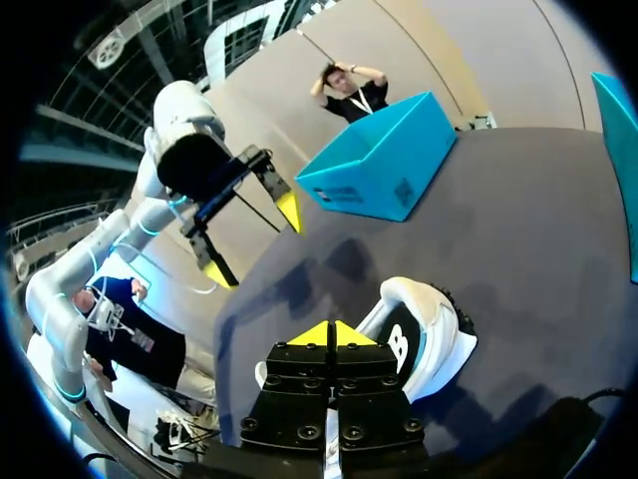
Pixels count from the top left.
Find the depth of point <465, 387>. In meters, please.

0.143

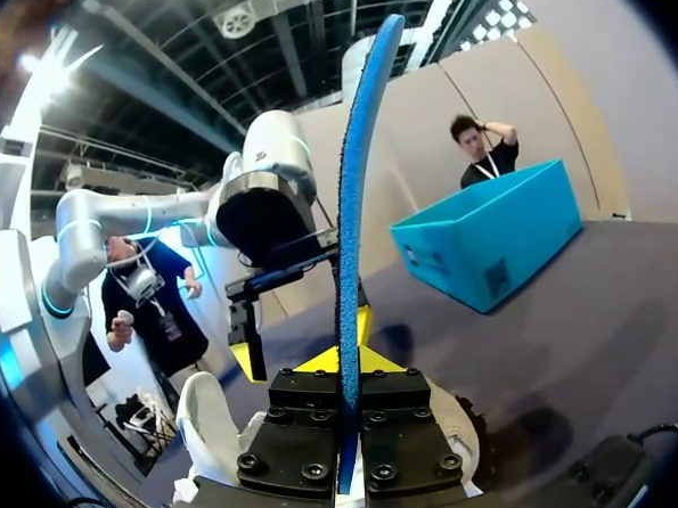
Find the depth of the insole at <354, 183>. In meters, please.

0.073

